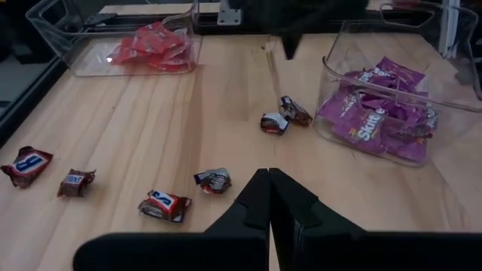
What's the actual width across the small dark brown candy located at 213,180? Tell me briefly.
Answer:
3.3 centimetres
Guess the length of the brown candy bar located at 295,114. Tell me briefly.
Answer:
That's around 5.0 centimetres.
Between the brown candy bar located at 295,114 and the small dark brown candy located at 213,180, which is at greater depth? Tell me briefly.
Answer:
My answer is the brown candy bar.
